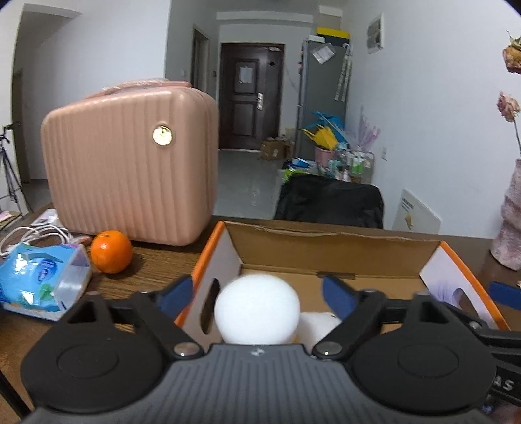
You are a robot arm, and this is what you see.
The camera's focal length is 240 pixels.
Q: Report the depth value at the cardboard box at (272, 149).
[1] 1314.8 centimeters
[2] 396.8 centimeters
[3] 218.0 centimeters
[4] 722.3 centimeters
A: [2]
Q: Please work out how wide the cardboard box at (272, 149) is.
[1] 83.7 centimeters
[2] 41.5 centimeters
A: [2]
Q: Between the blue tissue pack and the round white sponge, which is further from where the shot was taken?
[1] the blue tissue pack
[2] the round white sponge
A: [1]
Q: How far away does the pink ribbed case sit from the point where this was shot?
[1] 29.9 centimeters
[2] 5.6 centimeters
[3] 9.8 centimeters
[4] 17.1 centimeters
A: [1]
